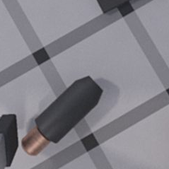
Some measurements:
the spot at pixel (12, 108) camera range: 14.5 cm
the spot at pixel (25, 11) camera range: 14.3 cm
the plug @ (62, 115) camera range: 12.8 cm
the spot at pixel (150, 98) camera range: 14.5 cm
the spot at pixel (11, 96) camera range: 14.5 cm
